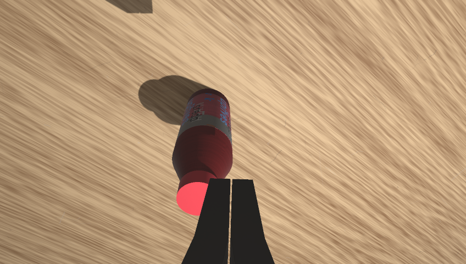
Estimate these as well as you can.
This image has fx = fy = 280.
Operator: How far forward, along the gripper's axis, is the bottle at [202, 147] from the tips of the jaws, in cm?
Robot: Looking down the gripper's axis, the fingertips are behind the bottle at [202, 147] by 9.9cm.
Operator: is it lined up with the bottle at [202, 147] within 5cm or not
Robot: Yep
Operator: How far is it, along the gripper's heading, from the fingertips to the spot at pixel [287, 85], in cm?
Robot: In the gripper's forward direction, the gap from the tips to the spot at pixel [287, 85] measures 22.2cm.
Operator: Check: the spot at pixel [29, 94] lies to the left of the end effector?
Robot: Yep
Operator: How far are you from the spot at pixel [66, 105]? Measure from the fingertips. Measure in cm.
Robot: The gap between the jaw tips and the spot at pixel [66, 105] is about 28.8cm.
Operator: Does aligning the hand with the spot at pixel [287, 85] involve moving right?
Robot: Yep
